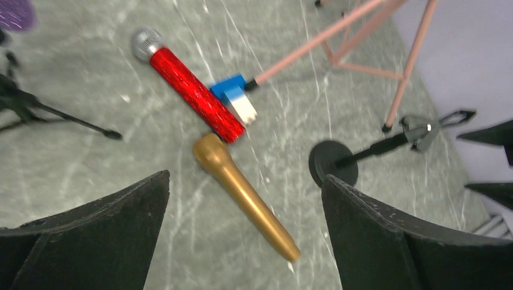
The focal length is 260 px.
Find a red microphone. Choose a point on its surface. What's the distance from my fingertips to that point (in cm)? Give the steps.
Where the fingertips would meet: at (245, 177), depth ≈ 14.9 cm
Red microphone: at (150, 51), depth ≈ 39.5 cm
Ahead = object depth − fingertip depth = 39.5 − 14.9 = 24.6 cm
Right of the fingertips ≈ -15.4 cm
Down from the fingertips ≈ -16.3 cm
Distance = √(ahead² + right² + down²) = √(24.6² + (-15.4)² + (-16.3)²) = 33.3 cm
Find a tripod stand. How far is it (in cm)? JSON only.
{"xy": [18, 101], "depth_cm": 27.2}
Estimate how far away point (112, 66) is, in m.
0.403
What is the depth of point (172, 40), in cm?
46.1
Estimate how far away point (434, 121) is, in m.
0.316
